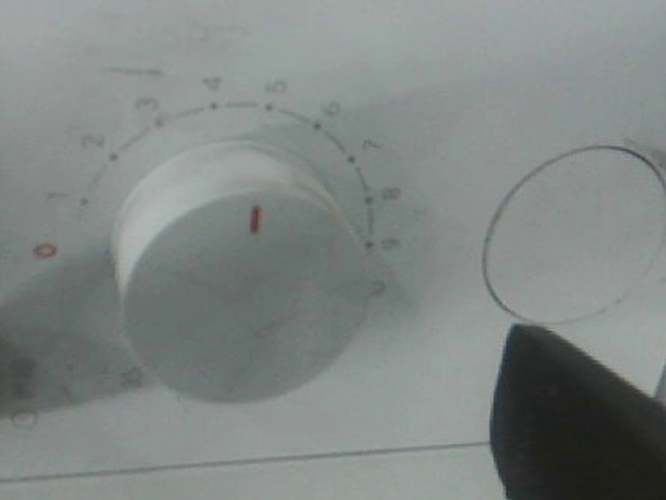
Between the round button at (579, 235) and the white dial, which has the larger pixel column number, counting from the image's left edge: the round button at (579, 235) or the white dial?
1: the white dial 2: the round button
2: the round button
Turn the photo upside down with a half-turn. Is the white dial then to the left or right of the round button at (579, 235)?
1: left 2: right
2: right
